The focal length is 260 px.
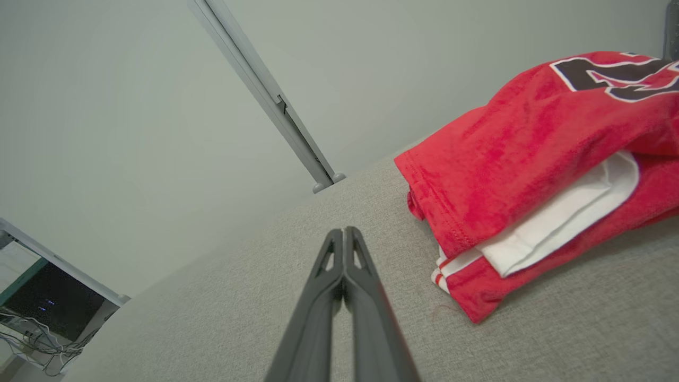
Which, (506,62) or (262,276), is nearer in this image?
(262,276)

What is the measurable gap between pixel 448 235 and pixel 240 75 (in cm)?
69.1

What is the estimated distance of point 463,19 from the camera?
1.962 feet

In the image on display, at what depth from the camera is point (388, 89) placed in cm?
67.9

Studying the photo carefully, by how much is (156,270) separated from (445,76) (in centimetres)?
120.8

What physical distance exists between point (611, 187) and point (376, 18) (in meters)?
0.62

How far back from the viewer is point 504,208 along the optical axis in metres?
0.17

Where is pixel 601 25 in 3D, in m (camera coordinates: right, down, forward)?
(0.635, -0.452, 0.594)

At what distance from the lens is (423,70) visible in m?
0.66

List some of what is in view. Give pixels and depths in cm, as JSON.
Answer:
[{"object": "garment", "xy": [530, 159], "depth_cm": 17.6}, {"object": "table", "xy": [583, 319], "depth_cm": 14.2}]

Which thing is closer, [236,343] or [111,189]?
[236,343]

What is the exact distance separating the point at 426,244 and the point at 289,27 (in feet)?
2.07

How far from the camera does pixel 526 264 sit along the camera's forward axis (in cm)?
16.3

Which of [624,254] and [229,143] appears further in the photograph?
[229,143]

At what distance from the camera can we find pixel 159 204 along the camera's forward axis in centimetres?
86.5

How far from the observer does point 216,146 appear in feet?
2.50

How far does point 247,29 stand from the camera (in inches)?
24.28

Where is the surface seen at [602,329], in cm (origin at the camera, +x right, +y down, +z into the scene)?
(14.1, 6.4, 13.4)
